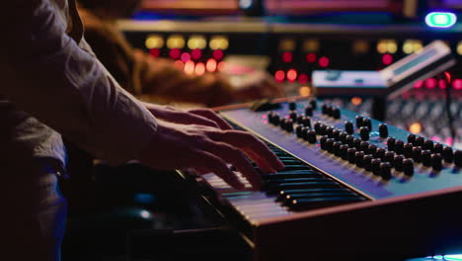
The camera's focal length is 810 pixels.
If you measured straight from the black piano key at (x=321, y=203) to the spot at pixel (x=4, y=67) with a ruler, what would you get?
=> 0.356 meters.
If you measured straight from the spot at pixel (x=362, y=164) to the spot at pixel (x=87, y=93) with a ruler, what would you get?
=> 0.337 meters.
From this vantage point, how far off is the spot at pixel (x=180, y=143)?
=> 0.890 meters.
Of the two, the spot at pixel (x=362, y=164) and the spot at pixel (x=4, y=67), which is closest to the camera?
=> The spot at pixel (x=4, y=67).
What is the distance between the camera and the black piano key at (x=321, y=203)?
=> 0.854 meters.
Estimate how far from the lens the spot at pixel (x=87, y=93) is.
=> 0.844 meters.
